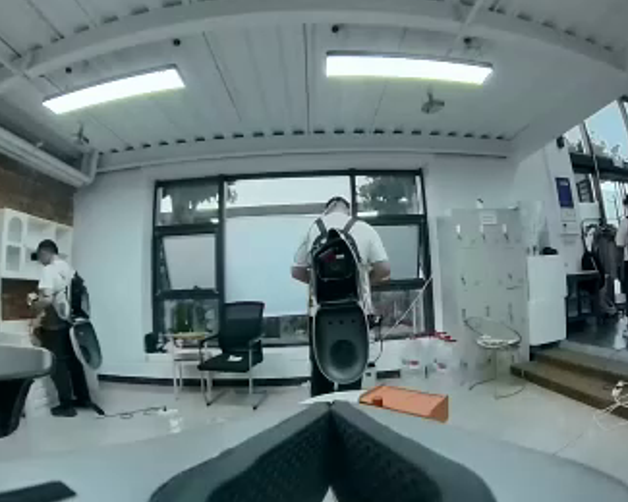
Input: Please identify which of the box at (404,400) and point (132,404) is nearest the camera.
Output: The box at (404,400).
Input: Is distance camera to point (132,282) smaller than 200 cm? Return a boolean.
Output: False
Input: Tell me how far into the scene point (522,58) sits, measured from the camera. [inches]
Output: 77.9 in.
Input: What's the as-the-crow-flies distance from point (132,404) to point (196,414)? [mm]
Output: 774 mm.
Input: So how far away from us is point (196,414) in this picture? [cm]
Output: 242.3 cm.
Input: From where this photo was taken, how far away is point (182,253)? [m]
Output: 3.765 m.
